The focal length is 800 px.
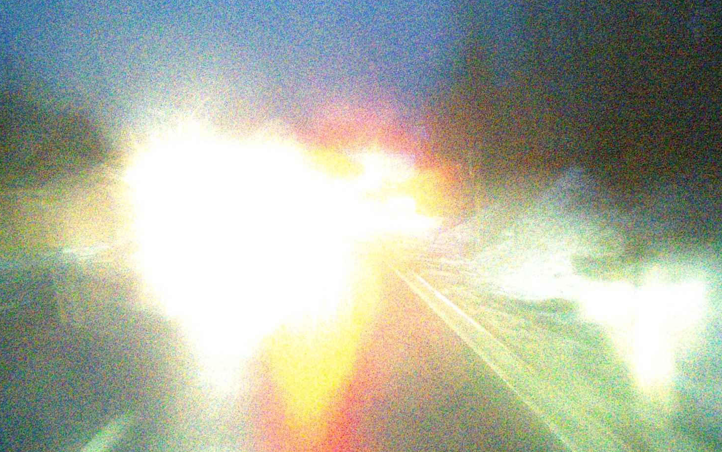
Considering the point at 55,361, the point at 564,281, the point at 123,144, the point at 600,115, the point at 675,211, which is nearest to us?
the point at 55,361

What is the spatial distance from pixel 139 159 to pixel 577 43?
70.2 feet

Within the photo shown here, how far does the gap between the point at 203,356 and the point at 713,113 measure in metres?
12.8

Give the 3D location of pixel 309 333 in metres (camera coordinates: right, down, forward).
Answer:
(-0.61, 1.20, 9.41)

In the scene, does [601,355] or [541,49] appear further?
[541,49]

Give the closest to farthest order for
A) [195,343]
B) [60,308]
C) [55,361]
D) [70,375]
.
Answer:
[70,375] < [55,361] < [195,343] < [60,308]

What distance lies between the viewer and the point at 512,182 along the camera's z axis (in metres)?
29.3

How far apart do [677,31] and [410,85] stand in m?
14.7

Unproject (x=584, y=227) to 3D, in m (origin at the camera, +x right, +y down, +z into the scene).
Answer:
(4.93, 0.03, 17.70)

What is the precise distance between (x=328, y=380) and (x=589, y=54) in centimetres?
1393

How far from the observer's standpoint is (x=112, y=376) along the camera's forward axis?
7133 millimetres

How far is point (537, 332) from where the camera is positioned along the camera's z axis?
9059 mm

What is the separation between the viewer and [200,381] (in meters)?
7.00

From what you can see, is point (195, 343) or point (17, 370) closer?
point (17, 370)

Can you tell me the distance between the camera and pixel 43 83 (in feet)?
166

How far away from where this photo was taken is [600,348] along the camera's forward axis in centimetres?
871

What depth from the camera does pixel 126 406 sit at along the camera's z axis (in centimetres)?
622

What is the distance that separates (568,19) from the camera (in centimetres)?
2040

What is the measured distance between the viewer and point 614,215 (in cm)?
1676

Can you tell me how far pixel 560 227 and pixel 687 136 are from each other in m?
4.15

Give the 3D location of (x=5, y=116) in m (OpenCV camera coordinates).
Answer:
(-17.99, -5.31, 40.07)

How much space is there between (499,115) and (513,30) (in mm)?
3262
